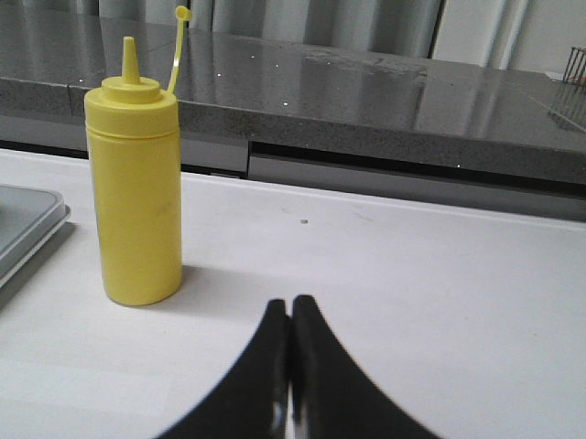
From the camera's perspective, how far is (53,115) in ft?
1.922

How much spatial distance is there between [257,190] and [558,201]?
385mm

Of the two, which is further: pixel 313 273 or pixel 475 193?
pixel 475 193

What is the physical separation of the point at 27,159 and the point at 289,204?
340 mm

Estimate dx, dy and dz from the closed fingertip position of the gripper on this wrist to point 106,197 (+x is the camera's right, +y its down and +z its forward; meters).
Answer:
(-0.132, -0.040, 0.201)

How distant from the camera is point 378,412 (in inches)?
2.64

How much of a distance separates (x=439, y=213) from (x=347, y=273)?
19.4 cm

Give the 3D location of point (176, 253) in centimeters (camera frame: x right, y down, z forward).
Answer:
(-9.3, 3.6, 36.8)

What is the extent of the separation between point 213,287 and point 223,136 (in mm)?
233

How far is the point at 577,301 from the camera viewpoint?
0.434 m

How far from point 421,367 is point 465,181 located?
320 millimetres

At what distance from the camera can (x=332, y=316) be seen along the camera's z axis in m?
0.378

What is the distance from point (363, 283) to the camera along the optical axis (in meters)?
0.425

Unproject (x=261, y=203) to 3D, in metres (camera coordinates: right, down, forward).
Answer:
(-0.035, -0.007, 0.544)

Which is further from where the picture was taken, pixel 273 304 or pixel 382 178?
pixel 382 178

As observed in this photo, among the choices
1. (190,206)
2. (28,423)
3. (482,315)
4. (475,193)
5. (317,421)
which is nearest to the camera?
(317,421)

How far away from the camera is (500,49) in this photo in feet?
3.412

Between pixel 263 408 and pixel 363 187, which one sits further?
pixel 363 187

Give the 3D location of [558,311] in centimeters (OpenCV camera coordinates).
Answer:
(24.6, 9.4, 41.7)

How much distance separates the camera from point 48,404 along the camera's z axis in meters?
0.281

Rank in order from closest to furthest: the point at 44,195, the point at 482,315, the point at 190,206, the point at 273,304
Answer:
the point at 273,304
the point at 482,315
the point at 44,195
the point at 190,206

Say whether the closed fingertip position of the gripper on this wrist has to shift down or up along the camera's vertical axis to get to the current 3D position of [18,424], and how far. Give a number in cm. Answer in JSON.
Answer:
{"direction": "down", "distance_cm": 9.5}

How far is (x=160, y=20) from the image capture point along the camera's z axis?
1.094 metres

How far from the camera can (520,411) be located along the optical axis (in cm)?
31.3

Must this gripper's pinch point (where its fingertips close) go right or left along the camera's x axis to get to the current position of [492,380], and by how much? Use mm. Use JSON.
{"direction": "right", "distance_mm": 146}

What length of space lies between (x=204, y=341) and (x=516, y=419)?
0.224 metres

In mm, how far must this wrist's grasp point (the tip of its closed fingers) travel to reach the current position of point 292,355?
25
